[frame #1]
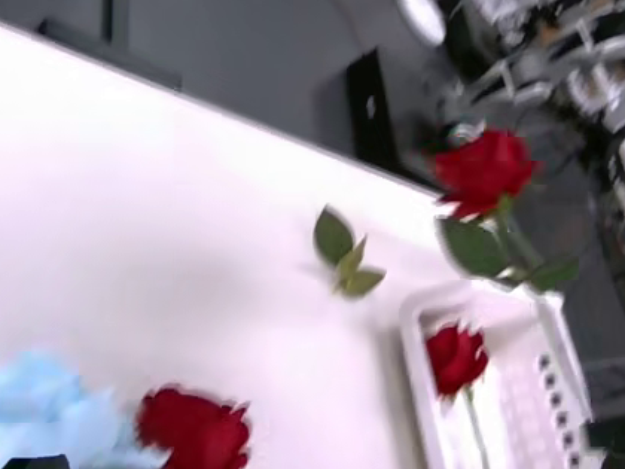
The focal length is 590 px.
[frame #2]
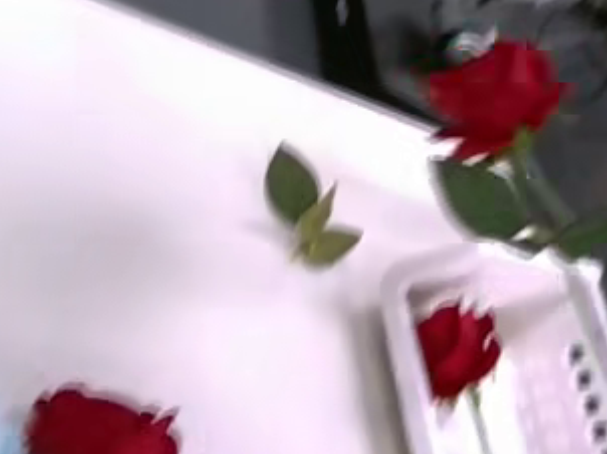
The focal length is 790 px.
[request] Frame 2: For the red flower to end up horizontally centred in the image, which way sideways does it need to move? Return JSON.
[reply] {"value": "left"}
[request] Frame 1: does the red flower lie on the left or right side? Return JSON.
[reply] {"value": "right"}
